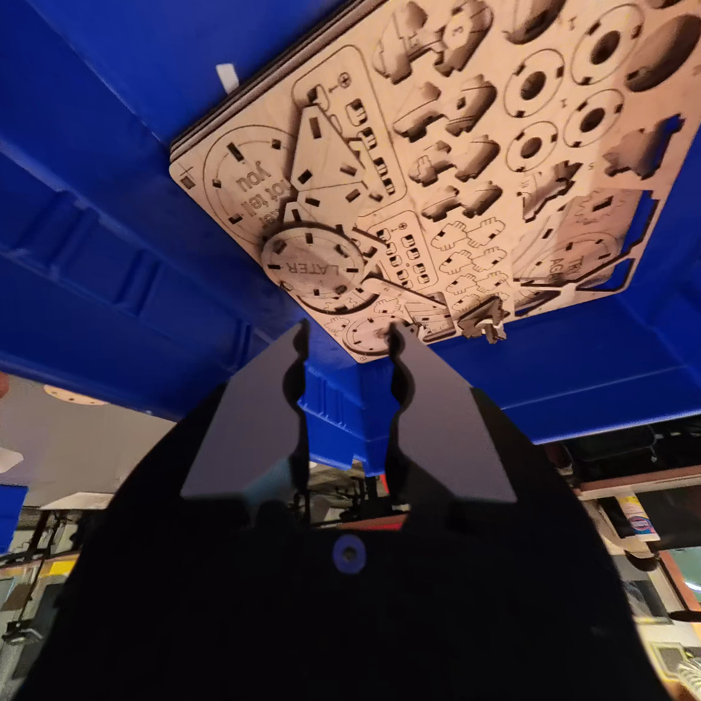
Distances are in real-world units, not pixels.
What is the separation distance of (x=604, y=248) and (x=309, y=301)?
177 millimetres

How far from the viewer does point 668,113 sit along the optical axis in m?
0.106

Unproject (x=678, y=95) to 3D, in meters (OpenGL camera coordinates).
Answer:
(0.113, 0.088, -0.102)

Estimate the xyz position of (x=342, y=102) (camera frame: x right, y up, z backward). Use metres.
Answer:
(-0.003, 0.085, -0.101)

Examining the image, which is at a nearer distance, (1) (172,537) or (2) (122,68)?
(1) (172,537)

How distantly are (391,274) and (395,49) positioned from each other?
0.093m

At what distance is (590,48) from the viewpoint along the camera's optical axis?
0.300ft

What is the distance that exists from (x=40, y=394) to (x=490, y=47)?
406mm

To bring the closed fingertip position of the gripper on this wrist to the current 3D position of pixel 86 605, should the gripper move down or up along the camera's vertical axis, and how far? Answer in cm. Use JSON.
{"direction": "down", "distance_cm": 5.5}

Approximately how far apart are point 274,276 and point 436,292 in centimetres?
10.4

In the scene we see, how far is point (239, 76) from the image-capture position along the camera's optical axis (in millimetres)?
105

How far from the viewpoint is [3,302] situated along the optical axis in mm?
70

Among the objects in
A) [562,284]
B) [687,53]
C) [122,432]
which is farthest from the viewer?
[122,432]

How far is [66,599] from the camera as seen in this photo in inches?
1.87

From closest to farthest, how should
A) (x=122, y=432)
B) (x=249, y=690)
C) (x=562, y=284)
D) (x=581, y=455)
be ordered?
(x=249, y=690)
(x=562, y=284)
(x=581, y=455)
(x=122, y=432)

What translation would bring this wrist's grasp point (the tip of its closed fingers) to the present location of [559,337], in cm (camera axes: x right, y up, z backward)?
(14.3, -0.6, -4.8)

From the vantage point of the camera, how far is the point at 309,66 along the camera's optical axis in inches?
3.67

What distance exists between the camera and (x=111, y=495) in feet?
2.180

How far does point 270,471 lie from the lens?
0.219 ft

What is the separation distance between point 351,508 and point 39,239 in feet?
8.494

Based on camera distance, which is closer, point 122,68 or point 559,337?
point 122,68

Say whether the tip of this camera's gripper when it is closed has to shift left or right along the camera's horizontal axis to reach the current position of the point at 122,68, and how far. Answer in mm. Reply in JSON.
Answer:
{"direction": "left", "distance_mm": 77}

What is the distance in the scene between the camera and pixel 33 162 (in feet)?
0.261

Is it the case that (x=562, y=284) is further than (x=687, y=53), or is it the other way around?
(x=562, y=284)

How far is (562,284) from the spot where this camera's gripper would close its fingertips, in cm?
13.7

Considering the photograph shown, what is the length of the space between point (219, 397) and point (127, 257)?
0.189ft

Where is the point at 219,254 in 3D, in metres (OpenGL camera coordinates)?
(-0.060, 0.044, -0.135)
